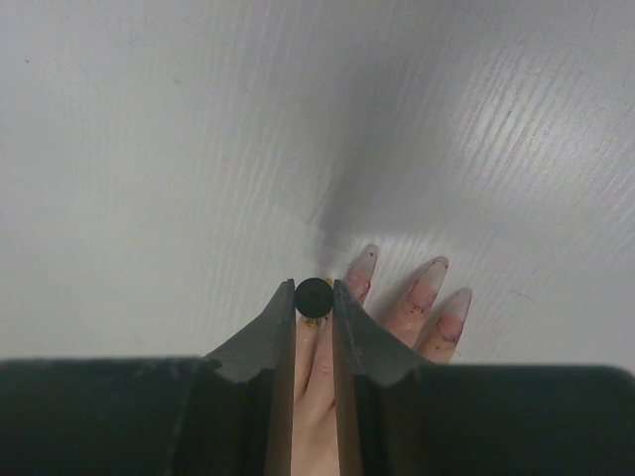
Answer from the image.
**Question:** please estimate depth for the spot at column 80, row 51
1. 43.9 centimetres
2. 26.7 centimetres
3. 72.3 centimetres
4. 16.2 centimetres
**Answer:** 4

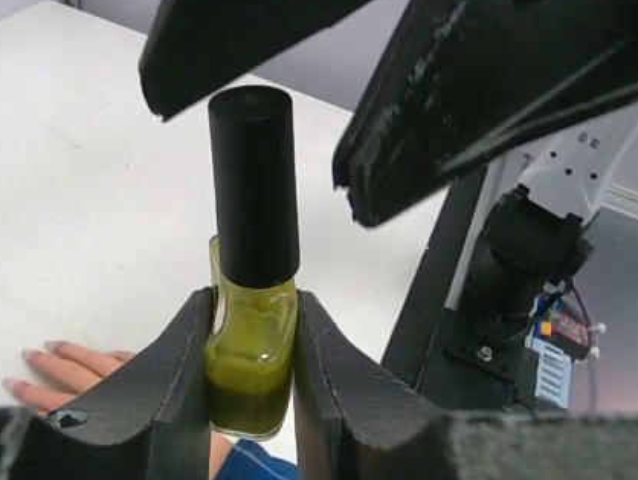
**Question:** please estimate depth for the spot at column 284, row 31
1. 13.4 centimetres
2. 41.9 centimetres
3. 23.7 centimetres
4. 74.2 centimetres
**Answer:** 1

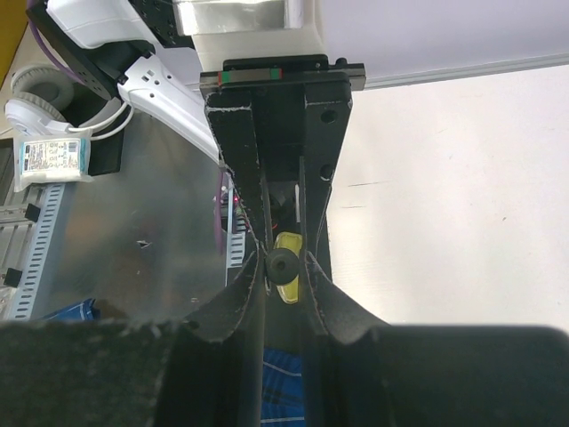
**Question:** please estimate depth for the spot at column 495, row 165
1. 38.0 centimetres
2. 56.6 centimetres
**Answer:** 2

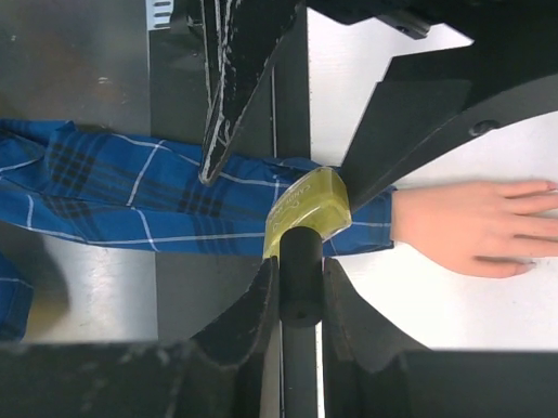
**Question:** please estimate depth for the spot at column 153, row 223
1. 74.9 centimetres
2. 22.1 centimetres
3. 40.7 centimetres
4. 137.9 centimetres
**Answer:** 3

